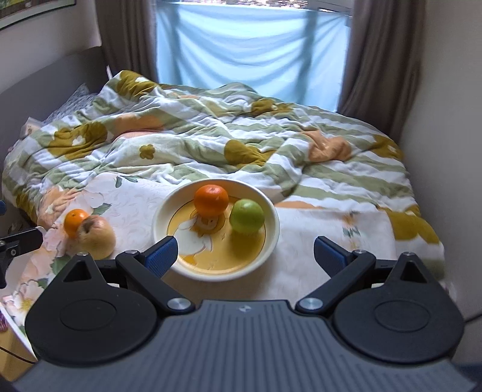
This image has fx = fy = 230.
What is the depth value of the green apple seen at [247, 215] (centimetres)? 32 centimetres
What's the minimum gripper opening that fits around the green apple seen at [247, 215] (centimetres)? 5 centimetres
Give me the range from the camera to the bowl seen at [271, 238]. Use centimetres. 32 centimetres
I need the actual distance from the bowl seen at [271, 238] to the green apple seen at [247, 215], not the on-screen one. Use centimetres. 5 centimetres
